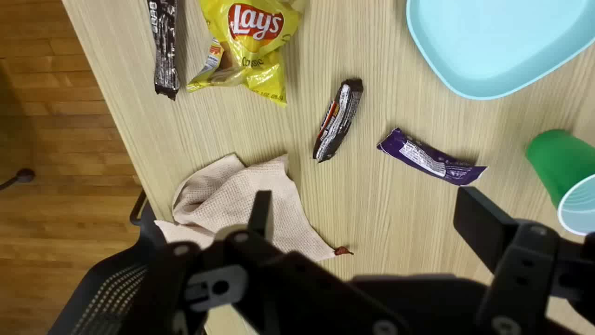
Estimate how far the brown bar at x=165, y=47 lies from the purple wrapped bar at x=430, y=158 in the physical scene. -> Approx. 0.370 m.
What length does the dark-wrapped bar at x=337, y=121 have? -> Approx. 0.124 m.
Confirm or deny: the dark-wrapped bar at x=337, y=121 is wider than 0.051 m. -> No.
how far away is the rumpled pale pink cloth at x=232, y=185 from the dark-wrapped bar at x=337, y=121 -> Approx. 0.193 m.
